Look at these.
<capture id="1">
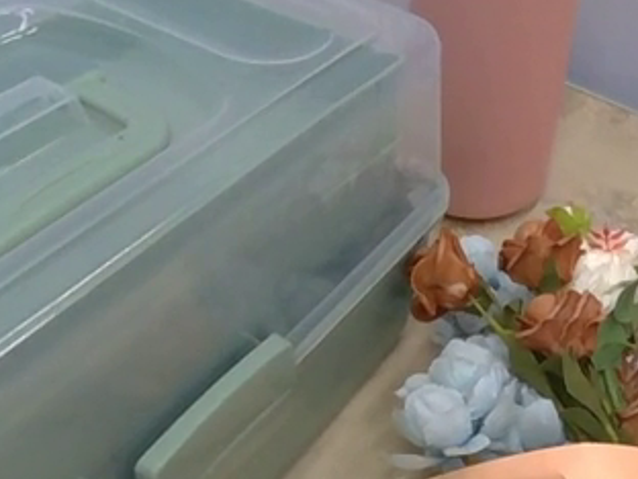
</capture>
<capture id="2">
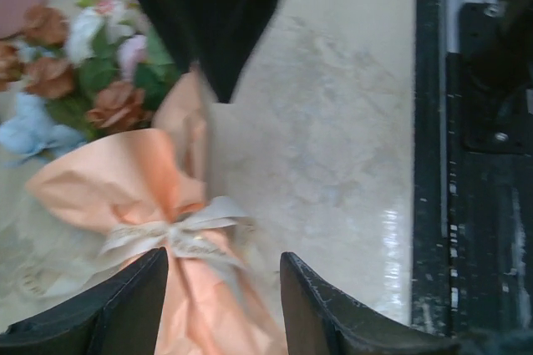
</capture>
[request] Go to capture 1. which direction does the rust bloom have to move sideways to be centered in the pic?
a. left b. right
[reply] a
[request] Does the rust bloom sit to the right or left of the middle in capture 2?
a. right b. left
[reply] b
